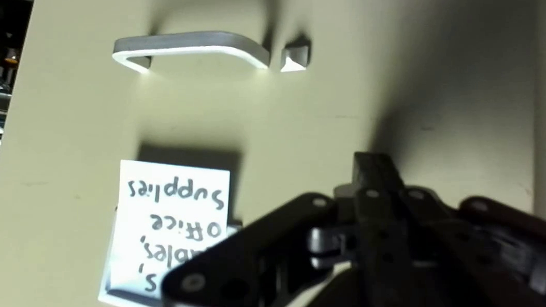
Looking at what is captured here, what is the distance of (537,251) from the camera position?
102 mm

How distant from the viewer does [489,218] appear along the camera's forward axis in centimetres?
11.2

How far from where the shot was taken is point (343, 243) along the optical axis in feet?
0.392

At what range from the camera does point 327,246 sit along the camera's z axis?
11.9 cm

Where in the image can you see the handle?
(193, 43)

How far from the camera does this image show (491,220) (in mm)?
111
